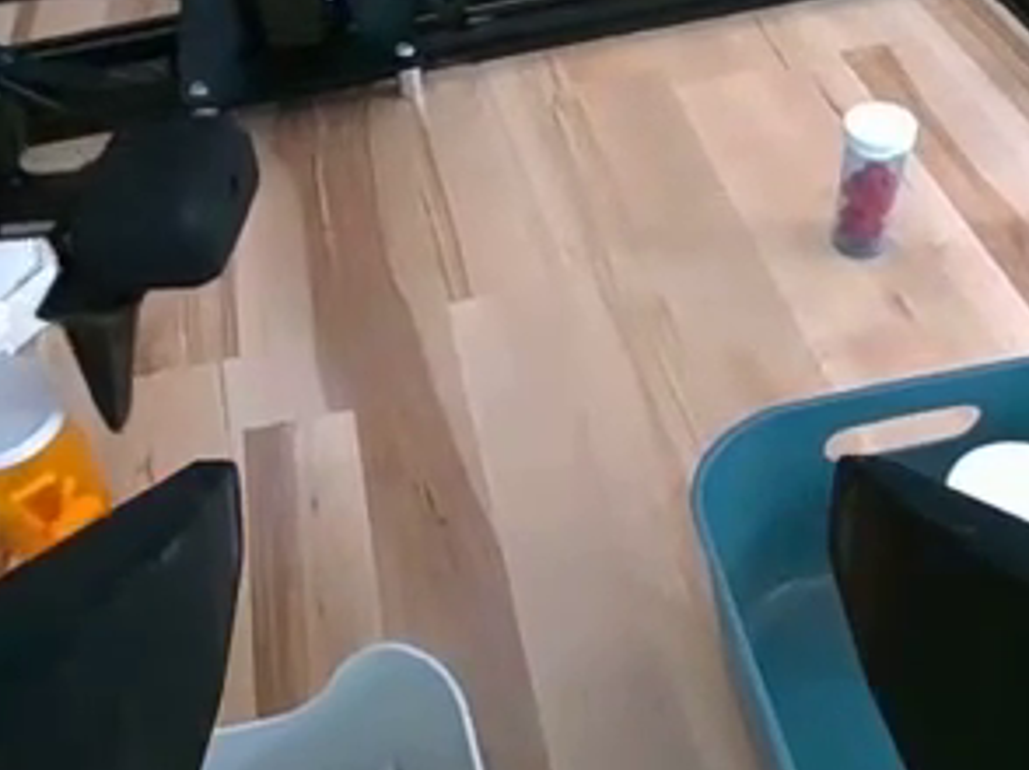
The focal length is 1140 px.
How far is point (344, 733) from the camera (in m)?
0.303
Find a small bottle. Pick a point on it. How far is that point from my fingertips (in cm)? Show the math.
Where the fingertips would meet: at (556, 498), depth ≈ 10.9 cm
Small bottle: at (873, 176), depth ≈ 44.3 cm
Ahead = object depth − fingertip depth = 44.3 − 10.9 = 33.4 cm
Right of the fingertips ≈ 15.7 cm
Down from the fingertips ≈ -6.9 cm
Total distance = √(ahead² + right² + down²) = √(33.4² + 15.7² + (-6.9)²) = 37.5 cm
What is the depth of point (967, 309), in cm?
44.3
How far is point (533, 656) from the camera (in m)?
0.362
